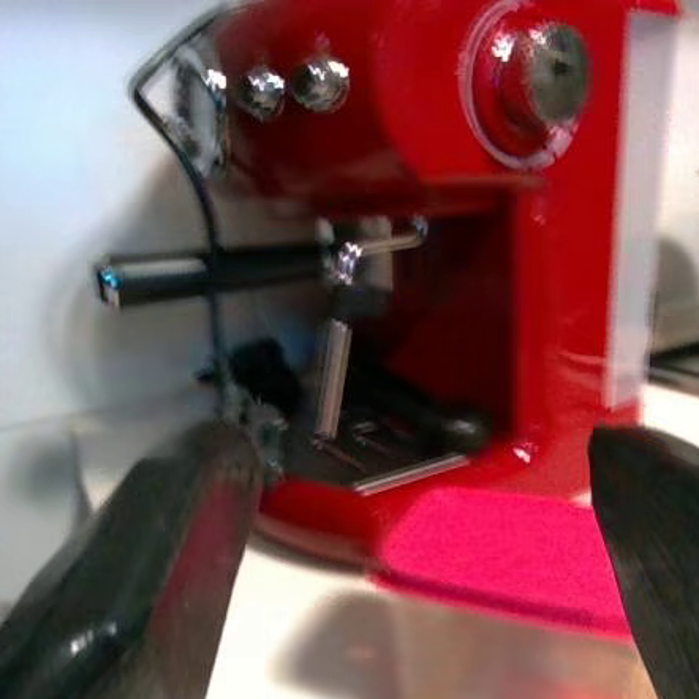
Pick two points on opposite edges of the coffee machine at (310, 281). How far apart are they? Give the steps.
Real size: about 31.8 cm
Edges: (100, 281), (650, 281)
Size in the image = 650 - 100 = 550 px
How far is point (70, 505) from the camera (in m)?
0.48
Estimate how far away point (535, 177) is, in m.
0.33
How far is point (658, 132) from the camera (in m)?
0.37
